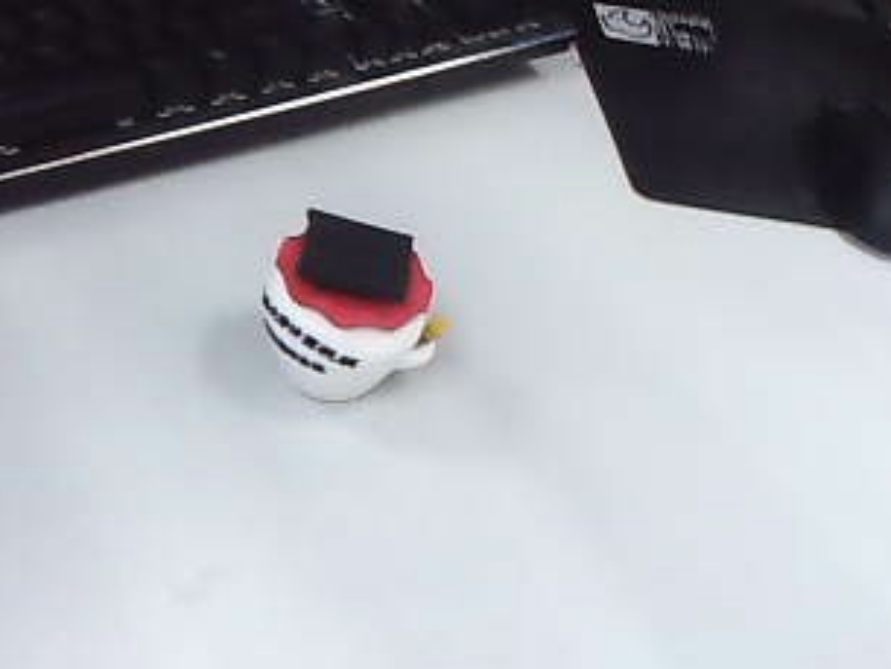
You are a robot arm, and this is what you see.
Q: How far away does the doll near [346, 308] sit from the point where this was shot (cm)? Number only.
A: 41.3
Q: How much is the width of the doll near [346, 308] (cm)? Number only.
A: 5.5
